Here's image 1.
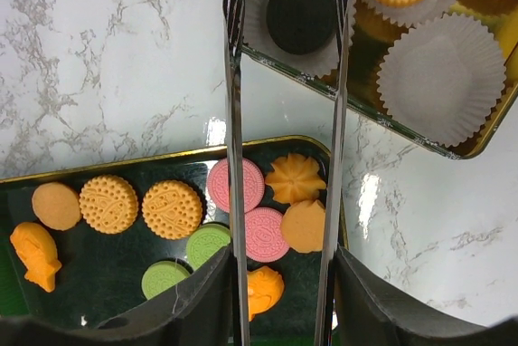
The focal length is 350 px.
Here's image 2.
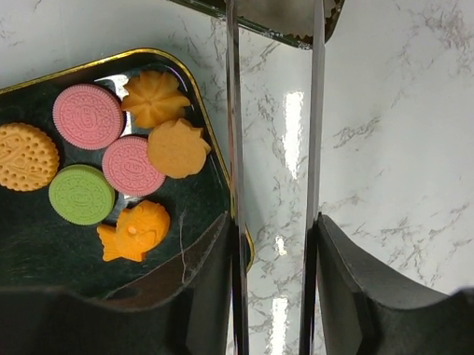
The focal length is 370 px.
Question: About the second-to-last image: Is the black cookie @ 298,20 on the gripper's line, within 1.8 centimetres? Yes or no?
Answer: No

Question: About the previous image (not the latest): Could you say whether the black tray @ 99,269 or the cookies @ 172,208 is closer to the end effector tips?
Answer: The cookies

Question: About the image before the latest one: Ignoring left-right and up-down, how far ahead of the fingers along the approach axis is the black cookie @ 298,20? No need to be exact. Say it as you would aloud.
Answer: Sixteen centimetres

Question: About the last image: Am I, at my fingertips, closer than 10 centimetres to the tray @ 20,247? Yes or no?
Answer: No

